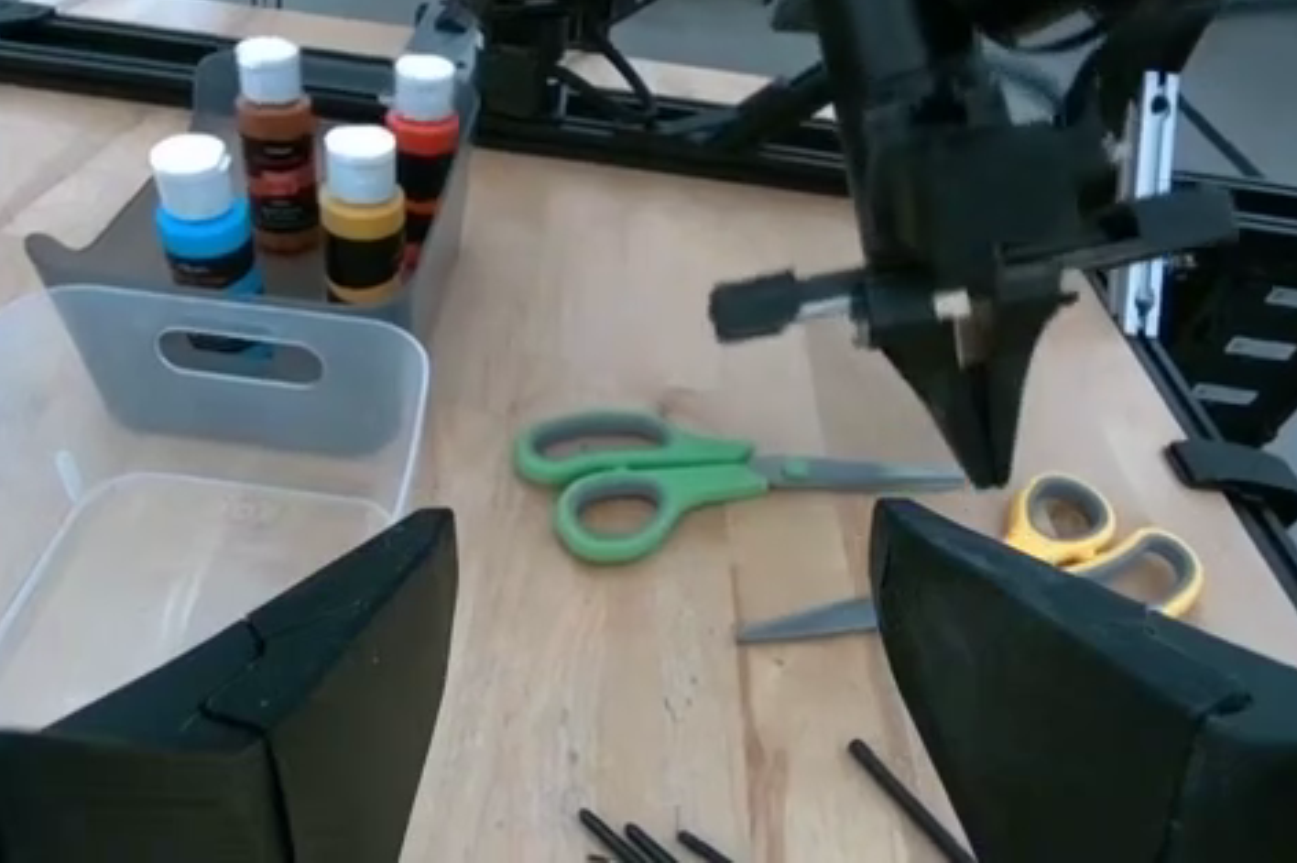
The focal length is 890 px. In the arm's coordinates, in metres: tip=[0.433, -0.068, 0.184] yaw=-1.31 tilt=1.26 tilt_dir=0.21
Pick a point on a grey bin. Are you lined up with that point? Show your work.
Grey bin: pixel (240, 353)
Going straight down, the gripper lands: below the picture
Error right in the picture ≈ -0.115 m
Error up in the picture ≈ 0.180 m
Picture right, in the arm's axes = (cos(yaw), sin(yaw)) = (cos(-1.31), sin(-1.31)) = (0.258, -0.966)
Picture up, in the arm's axes = (-sin(yaw), cos(yaw)) = (0.966, 0.258)
Move = error right · picture right + error up · picture up = -0.115 · (0.258, -0.966) + 0.180 · (0.966, 0.258) = (0.144, 0.158) m
New position = tip + move = (0.433, -0.068) + (0.144, 0.158) = (0.577, 0.090) m
Distance to move = √(0.144² + 0.158²) = 0.214 m
Lined up (within 0.02 m)? 0.214 ≥ 0.02, so no
